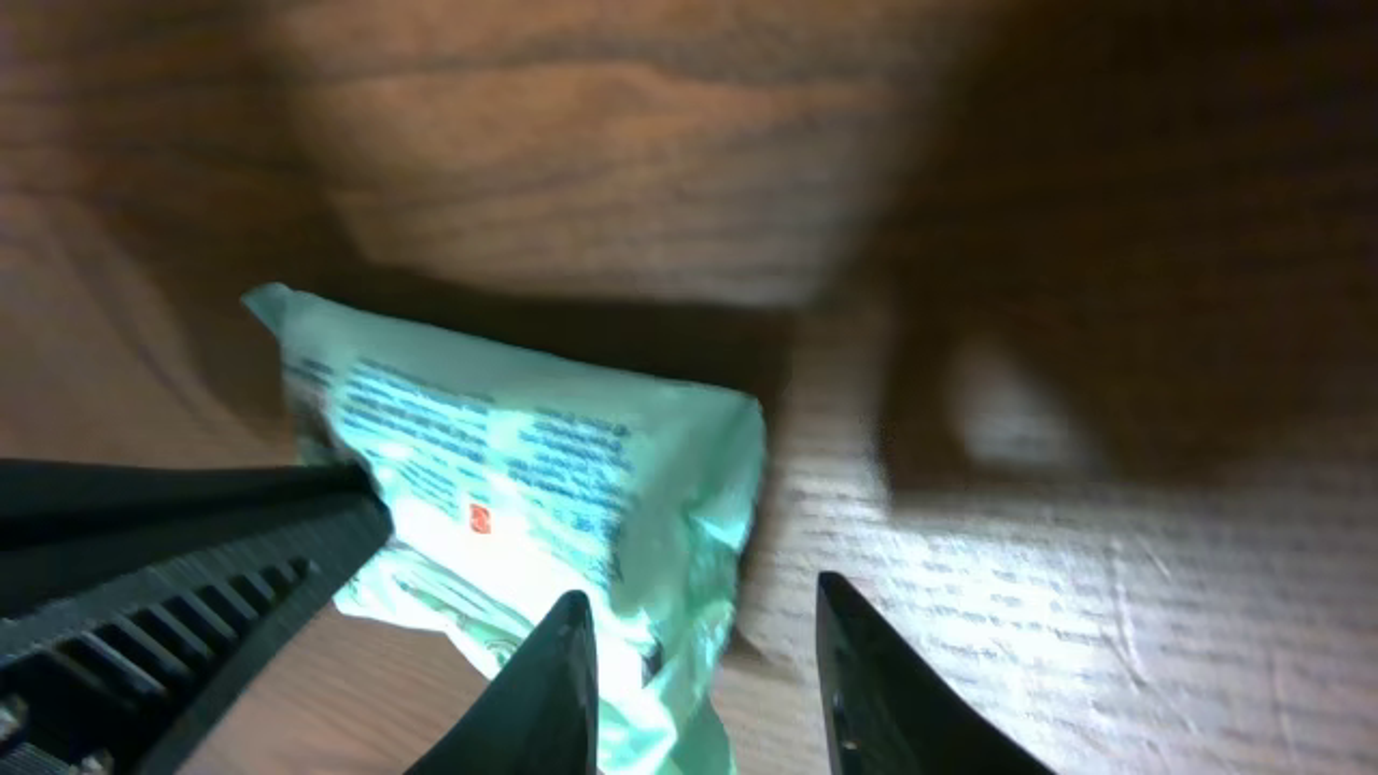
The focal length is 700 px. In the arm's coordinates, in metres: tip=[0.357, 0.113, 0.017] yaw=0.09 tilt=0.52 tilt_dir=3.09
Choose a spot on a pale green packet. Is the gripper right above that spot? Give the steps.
Pale green packet: pixel (567, 472)
Where the gripper would land: (731, 580)
Error right in the image ≈ -0.022 m
Error up in the image ≈ 0.018 m
Image right, in the arm's axes = (cos(yaw), sin(yaw)) = (cos(0.09), sin(0.09)) = (0.996, 0.090)
Image up, in the arm's axes = (-sin(yaw), cos(yaw)) = (-0.090, 0.996)
Move = error right · image right + error up · image up = -0.022 · (0.996, 0.090) + 0.018 · (-0.090, 0.996) = (-0.024, 0.016) m
Target = tip + move = (0.357, 0.113) + (-0.024, 0.016) = (0.333, 0.129) m
Length of the move = √((-0.024)² + 0.016²) = 0.029 m
Lined up (within 0.02 m)? 0.029 ≥ 0.02, so no
